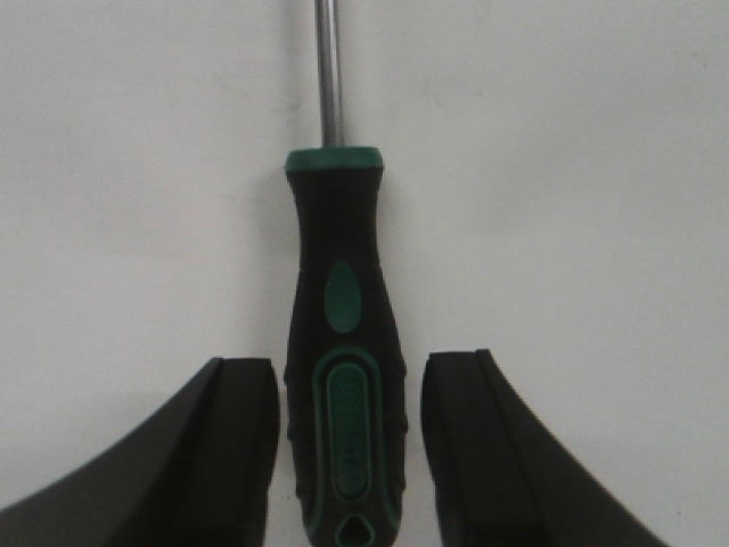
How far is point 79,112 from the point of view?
154mm

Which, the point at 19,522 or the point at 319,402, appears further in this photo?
the point at 319,402

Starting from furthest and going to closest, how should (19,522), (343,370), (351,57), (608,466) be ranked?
(608,466) → (351,57) → (343,370) → (19,522)

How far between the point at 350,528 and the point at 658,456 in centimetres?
10.0

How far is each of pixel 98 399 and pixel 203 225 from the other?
5.9cm

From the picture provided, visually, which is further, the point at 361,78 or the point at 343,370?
the point at 361,78

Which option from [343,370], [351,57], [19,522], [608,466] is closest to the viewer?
[19,522]

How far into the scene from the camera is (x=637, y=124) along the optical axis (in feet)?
0.53

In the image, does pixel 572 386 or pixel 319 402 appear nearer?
pixel 319 402

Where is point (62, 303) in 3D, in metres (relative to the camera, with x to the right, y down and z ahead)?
(-0.083, 0.016, 0.162)

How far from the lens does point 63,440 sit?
0.16m

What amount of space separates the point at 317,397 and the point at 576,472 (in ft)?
0.22

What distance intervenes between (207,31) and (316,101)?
35 mm

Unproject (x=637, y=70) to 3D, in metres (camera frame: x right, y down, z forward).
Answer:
(0.080, -0.051, 0.160)

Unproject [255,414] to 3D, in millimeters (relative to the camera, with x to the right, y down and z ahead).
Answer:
(-16, 27, 92)

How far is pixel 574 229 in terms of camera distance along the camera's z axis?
6.48 inches

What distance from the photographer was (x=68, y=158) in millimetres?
156

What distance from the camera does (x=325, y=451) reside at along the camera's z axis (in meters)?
0.14

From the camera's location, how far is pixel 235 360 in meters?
0.12

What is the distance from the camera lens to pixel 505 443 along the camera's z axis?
0.08 meters

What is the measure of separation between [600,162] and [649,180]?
1.5 cm

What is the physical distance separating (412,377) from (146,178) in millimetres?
97

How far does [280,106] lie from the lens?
0.16 metres
